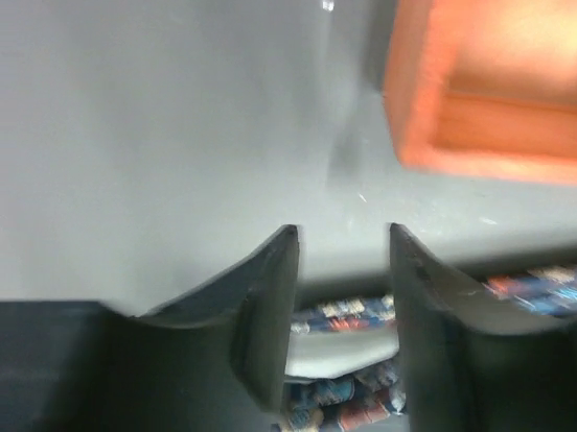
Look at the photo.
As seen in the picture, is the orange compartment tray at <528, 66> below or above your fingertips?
above
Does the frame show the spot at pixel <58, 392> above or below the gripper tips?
below
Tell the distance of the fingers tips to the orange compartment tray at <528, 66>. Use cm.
8.9
